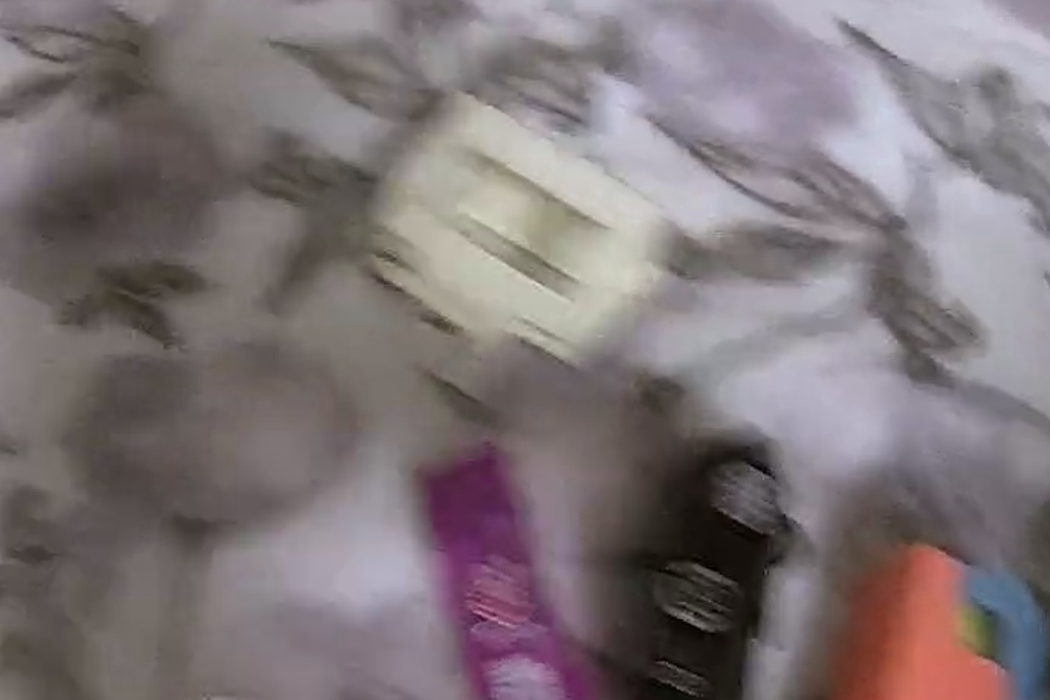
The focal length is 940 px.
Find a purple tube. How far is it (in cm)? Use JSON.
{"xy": [531, 683], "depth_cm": 16.7}
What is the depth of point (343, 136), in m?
0.211
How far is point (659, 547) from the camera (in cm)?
16.3
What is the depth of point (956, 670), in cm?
16.6
